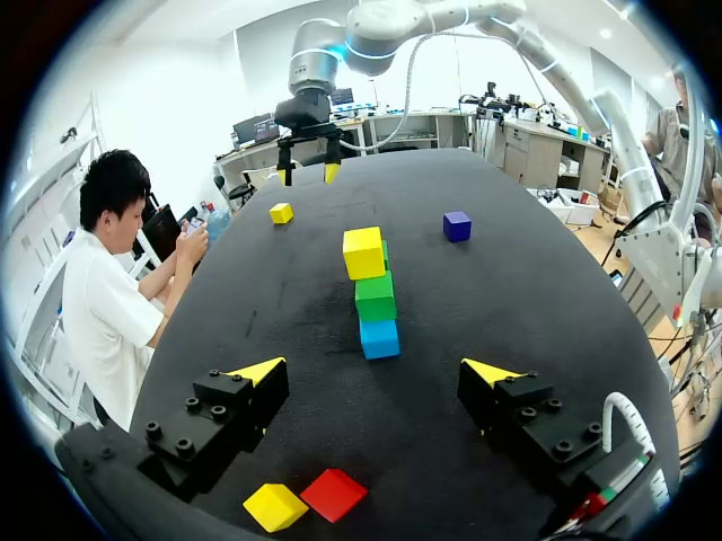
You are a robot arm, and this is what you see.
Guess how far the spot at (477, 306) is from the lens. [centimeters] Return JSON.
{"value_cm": 23.1}
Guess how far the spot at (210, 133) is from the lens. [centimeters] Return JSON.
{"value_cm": 195.0}
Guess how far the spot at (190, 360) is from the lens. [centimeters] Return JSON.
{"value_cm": 21.9}
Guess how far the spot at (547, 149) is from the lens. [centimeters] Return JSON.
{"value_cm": 133.7}
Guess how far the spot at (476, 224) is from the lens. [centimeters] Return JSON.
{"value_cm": 34.1}
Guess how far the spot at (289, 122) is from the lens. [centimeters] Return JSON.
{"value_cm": 32.9}
